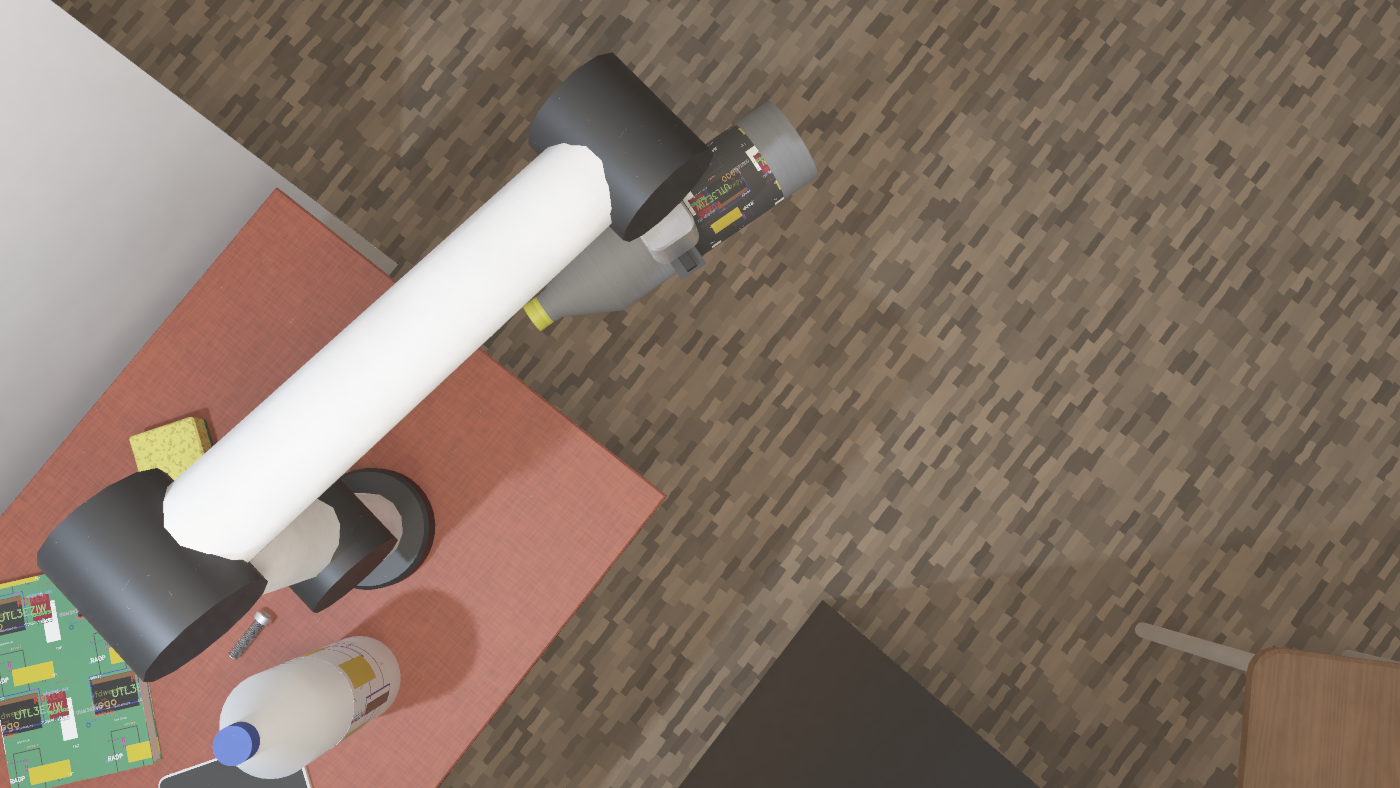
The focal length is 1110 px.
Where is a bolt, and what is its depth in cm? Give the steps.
Pixel: (251, 633)
Edges: (229, 655), (267, 613)
Size in the image = √((267 − 229)² + (655 − 613)²) = 57 px
Real size ≈ 5.9 cm
Distance = focal length × real size / size in the image = 1110 × 5.9 / 57 = 114.9 cm
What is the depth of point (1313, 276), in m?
2.109
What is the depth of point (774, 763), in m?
1.468
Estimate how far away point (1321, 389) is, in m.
2.089
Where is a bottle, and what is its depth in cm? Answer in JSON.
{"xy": [717, 208], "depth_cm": 105.4}
